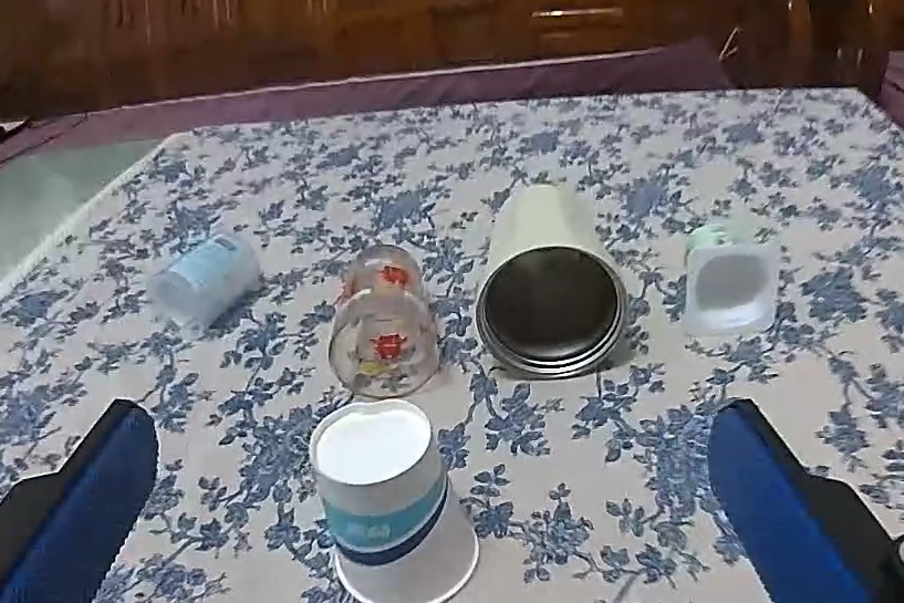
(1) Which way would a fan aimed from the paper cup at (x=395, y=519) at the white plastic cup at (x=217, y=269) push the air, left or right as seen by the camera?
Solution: left
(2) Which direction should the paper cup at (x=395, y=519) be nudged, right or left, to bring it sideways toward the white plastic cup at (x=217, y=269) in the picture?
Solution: left
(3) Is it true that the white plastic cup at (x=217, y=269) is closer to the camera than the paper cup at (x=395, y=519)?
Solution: no
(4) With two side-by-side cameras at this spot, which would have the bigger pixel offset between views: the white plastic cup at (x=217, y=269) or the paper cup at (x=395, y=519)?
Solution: the paper cup
